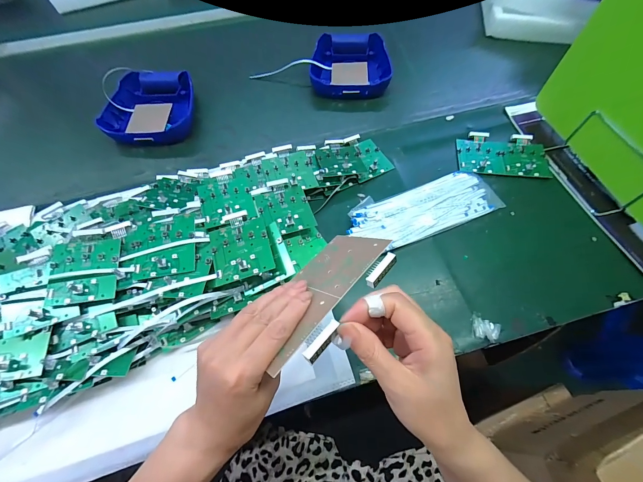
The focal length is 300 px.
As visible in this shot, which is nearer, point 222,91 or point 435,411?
point 435,411

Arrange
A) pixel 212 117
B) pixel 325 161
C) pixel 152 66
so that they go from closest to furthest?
1. pixel 325 161
2. pixel 212 117
3. pixel 152 66

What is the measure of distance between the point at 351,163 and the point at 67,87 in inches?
29.14

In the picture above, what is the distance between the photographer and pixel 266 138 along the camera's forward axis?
609 millimetres

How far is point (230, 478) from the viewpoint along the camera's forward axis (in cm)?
39.3

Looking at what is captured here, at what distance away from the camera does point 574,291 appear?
0.422 metres

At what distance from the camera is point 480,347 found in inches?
15.10

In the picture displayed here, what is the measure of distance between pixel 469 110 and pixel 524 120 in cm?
11.3

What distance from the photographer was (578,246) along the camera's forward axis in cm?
45.6

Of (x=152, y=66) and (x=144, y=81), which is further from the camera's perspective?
(x=152, y=66)

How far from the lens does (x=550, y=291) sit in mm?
424

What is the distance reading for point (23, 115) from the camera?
67.1cm

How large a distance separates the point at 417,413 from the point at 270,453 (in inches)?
12.10

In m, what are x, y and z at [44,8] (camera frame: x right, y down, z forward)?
(-0.856, -0.718, 0.919)

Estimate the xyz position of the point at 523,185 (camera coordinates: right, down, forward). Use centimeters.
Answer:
(34.8, -9.6, 51.3)

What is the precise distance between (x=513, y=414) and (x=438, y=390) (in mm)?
734

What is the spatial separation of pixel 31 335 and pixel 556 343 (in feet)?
4.618

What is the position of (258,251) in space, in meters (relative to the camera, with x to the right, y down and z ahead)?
(-0.081, 0.014, 0.385)

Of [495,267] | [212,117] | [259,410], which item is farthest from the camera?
[212,117]

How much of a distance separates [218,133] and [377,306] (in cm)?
53.9

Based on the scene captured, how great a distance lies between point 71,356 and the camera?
0.351 meters

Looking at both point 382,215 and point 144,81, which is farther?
point 144,81

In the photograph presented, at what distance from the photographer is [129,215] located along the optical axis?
1.516 ft
